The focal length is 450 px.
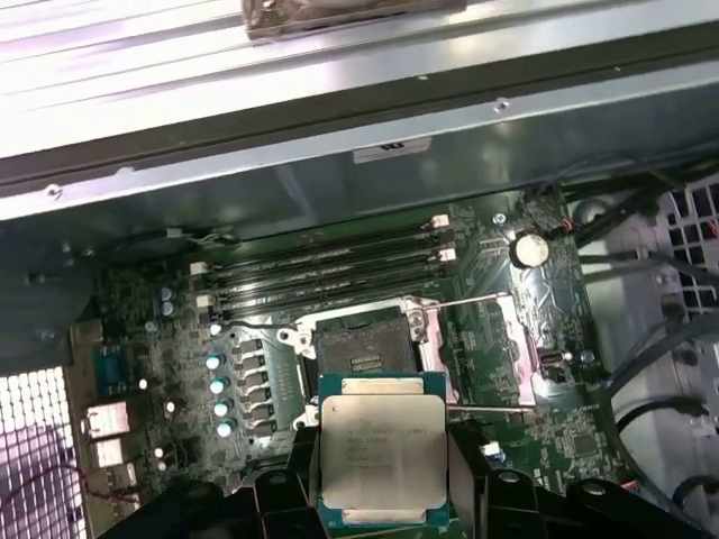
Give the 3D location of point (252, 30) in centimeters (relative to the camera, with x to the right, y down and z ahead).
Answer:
(-7.3, -17.0, 30.9)

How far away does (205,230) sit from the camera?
0.26m

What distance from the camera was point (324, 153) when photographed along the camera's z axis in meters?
0.13

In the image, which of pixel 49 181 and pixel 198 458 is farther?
pixel 198 458

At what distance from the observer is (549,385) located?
27.3 cm

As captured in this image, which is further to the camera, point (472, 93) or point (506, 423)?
point (506, 423)

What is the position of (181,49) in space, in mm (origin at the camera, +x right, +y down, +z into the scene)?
(-126, -161, 317)

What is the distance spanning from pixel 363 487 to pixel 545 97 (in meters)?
0.14

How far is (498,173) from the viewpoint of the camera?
0.24 meters

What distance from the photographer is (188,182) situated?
0.440 ft

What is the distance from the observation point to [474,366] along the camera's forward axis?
275 mm

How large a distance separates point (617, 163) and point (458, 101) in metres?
0.18

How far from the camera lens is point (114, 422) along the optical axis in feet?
0.81

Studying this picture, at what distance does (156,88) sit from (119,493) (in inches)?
10.51

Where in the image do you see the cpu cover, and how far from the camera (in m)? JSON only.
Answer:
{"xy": [498, 354], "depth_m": 0.275}

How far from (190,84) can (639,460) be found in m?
0.39

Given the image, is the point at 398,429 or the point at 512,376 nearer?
the point at 398,429

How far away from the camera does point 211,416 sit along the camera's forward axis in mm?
276
